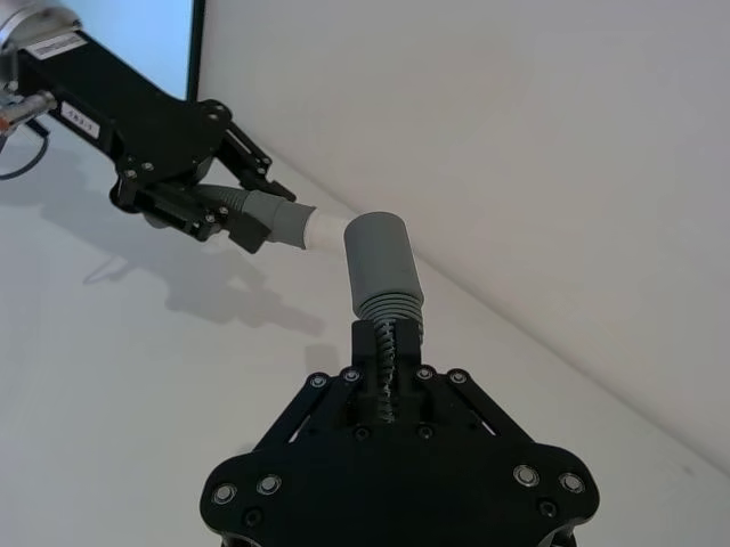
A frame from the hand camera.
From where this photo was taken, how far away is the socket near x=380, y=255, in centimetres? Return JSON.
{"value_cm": 17.3}
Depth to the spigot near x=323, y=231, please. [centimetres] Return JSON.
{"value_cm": 22.9}
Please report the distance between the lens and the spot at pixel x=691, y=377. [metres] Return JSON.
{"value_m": 0.378}
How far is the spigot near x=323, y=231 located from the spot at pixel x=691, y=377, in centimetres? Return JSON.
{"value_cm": 35.1}
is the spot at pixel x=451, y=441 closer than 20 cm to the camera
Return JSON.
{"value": true}
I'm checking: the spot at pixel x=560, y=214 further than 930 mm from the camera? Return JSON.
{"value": false}
